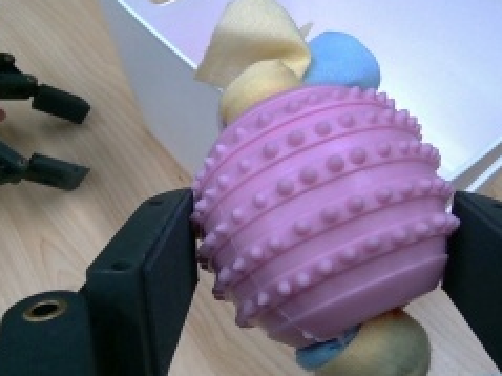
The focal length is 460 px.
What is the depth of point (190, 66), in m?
0.211
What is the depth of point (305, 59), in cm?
10.8
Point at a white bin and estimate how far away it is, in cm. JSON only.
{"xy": [479, 38], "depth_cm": 29.1}
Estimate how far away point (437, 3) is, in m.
0.301
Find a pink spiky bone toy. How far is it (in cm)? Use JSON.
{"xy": [324, 221], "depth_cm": 8.0}
